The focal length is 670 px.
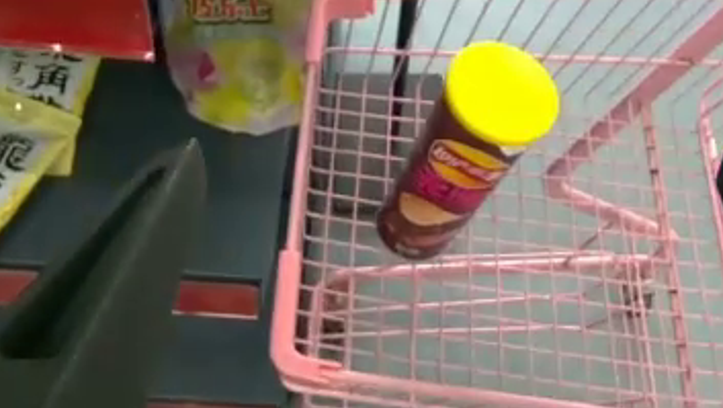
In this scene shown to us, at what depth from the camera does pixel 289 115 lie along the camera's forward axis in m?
0.68

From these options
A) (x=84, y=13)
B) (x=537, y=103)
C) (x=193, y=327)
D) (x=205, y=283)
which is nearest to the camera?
(x=84, y=13)

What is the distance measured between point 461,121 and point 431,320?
2.513 ft

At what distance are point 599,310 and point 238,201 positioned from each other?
69.9cm

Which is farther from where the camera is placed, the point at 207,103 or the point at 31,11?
the point at 207,103

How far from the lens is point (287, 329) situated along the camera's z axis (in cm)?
40.0

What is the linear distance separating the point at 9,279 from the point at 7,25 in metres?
0.43

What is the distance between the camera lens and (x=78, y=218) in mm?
661

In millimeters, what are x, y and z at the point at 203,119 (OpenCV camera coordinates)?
(-158, -85, 695)

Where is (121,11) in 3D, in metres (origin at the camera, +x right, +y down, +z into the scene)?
(-0.094, -0.076, 0.271)

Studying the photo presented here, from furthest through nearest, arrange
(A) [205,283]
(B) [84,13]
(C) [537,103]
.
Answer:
(A) [205,283] > (C) [537,103] > (B) [84,13]

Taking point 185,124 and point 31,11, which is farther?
point 185,124

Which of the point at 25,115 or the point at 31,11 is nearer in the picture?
the point at 31,11

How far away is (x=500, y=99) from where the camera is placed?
37.8 centimetres

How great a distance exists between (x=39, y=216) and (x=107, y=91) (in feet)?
0.48

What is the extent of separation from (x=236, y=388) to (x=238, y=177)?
41.7cm

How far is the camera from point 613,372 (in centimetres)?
109.3

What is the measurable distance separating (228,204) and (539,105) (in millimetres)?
378

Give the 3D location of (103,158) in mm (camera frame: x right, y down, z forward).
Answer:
(-254, -44, 687)

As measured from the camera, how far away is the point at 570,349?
110.3cm

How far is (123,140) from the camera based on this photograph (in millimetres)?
696

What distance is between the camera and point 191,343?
3.280 ft

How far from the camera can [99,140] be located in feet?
2.28
